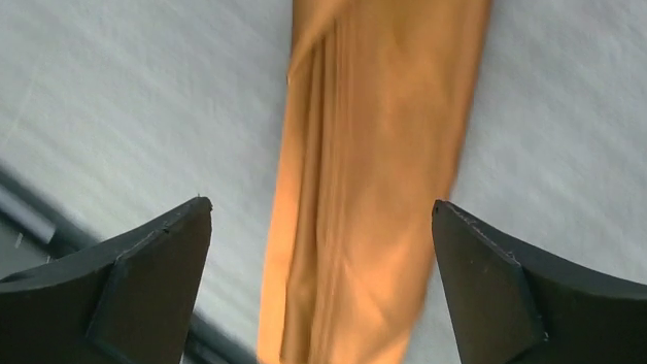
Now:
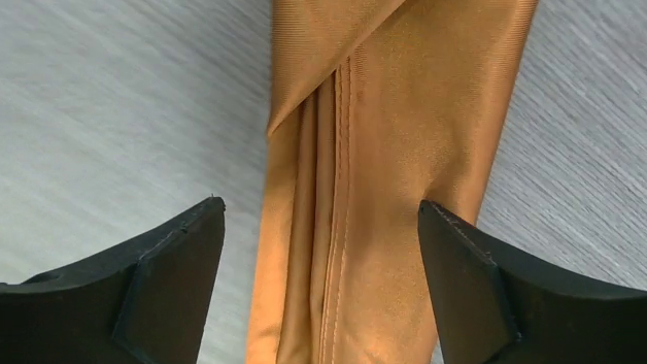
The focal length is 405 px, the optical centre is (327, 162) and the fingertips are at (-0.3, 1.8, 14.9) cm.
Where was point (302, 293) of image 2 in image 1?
[310, 219]
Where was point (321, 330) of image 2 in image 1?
[324, 257]
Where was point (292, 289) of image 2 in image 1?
[302, 216]
